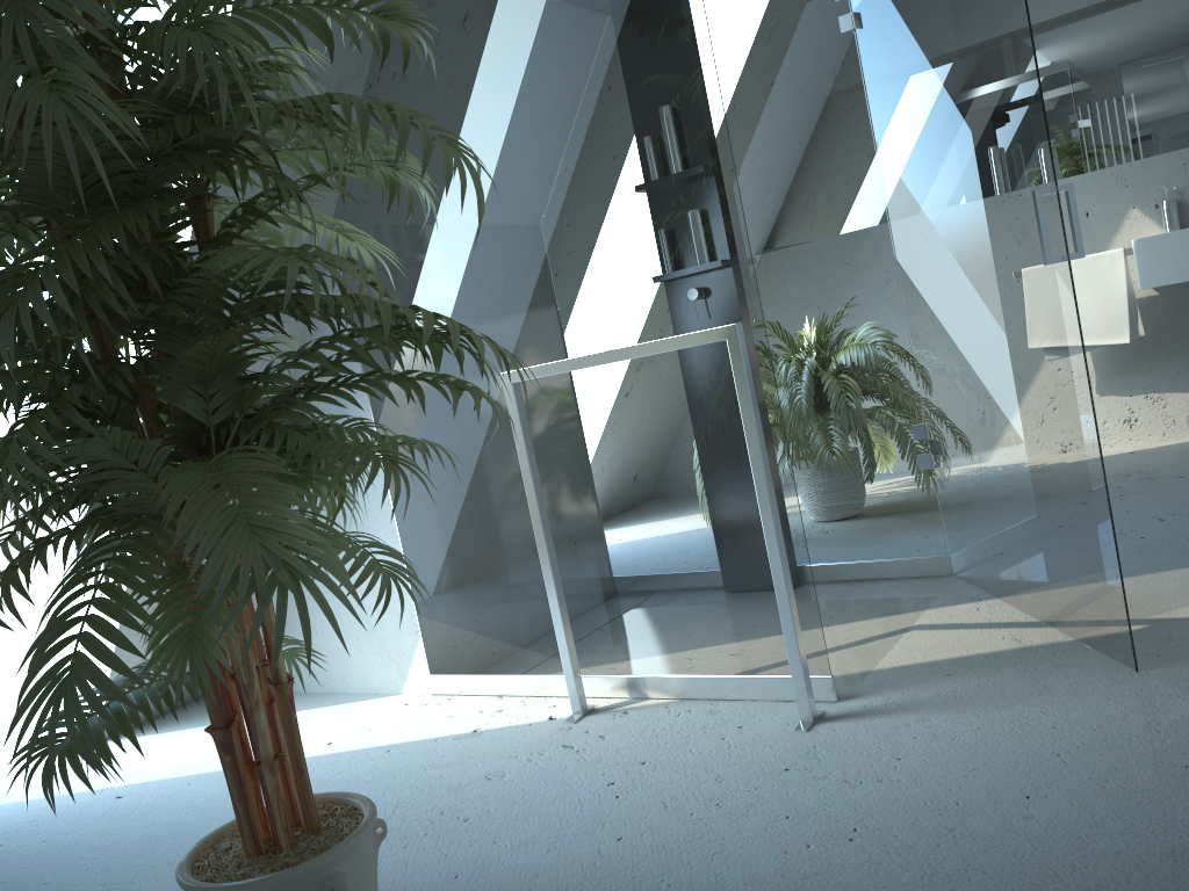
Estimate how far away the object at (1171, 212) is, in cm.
433.4
